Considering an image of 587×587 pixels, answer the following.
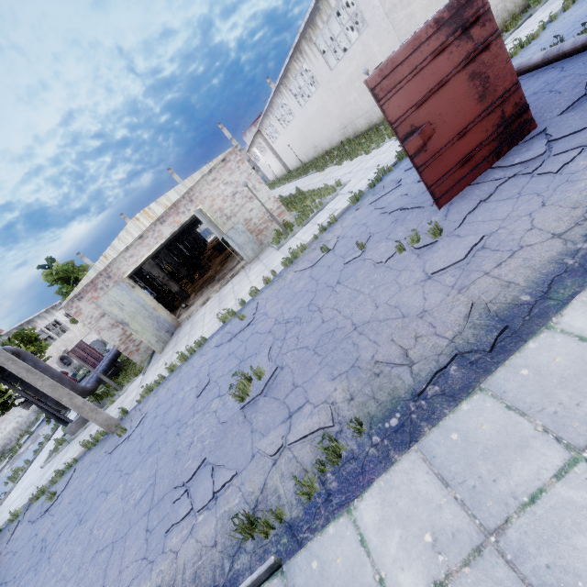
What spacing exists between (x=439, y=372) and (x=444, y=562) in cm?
189

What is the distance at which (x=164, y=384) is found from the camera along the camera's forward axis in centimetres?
1112

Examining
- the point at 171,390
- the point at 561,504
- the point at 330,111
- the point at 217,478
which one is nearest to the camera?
the point at 561,504

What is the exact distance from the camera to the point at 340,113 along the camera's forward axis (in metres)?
23.8

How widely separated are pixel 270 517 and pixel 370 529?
1.51 meters

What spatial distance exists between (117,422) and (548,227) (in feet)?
44.9

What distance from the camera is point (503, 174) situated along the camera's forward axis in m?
5.96

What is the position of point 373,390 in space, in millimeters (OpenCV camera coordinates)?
(1160, 1399, 4242)

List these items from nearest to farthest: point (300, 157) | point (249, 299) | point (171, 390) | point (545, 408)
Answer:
point (545, 408) → point (171, 390) → point (249, 299) → point (300, 157)

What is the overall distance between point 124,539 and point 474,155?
1060cm

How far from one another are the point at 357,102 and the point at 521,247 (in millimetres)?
21385

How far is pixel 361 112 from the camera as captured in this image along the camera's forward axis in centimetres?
2161

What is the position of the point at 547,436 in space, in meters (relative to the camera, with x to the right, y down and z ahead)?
(2.23, 1.26, 2.59)

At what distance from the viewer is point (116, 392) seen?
16.1 m

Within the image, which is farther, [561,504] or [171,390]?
[171,390]

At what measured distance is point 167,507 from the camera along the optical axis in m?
5.51

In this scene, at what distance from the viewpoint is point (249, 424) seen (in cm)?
566

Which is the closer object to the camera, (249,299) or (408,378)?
(408,378)

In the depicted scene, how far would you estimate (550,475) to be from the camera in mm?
2393

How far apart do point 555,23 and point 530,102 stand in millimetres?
7228

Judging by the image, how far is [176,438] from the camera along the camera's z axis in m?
7.27

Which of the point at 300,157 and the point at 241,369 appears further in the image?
the point at 300,157

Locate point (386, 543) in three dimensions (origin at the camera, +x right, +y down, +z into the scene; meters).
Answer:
(0.89, 2.39, 2.81)
